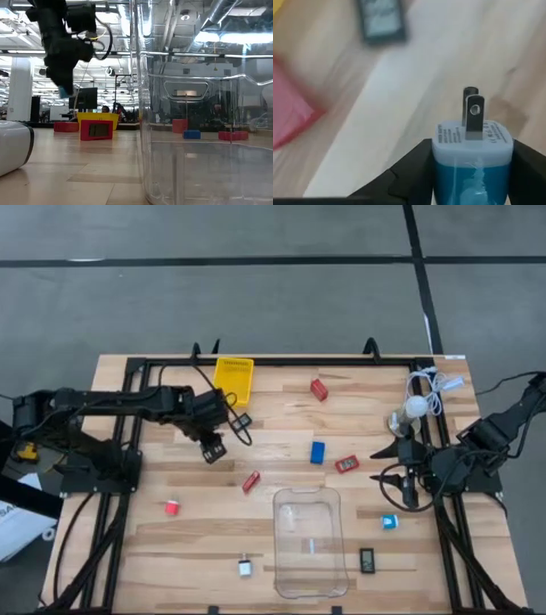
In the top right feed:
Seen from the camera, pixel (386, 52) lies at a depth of 0.19 m.
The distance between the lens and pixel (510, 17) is 0.19 m.
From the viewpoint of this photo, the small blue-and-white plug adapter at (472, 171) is 0.08 m away.
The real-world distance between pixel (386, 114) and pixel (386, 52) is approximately 0.05 m.
